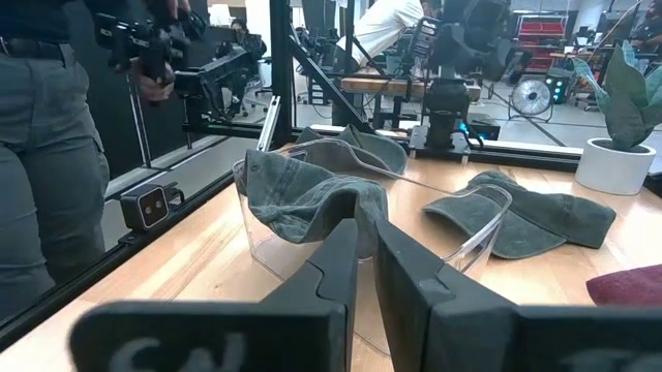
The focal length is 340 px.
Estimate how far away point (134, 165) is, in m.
3.161
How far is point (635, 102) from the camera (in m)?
0.540
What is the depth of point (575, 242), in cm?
45.0
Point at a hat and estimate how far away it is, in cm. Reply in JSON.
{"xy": [550, 220], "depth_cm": 45.3}
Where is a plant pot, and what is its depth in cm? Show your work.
Position in the image: (612, 171)
Endpoints: (608, 193), (618, 151)
Apparent size = sqrt((618 - 608)^2 + (193 - 151)^2) = 43 px
Physical size: about 8.0 cm
Distance from the camera = focal length * physical size / apparent size = 340 * 8.0 / 43 = 63.3 cm
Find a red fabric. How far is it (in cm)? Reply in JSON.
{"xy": [631, 287], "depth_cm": 33.8}
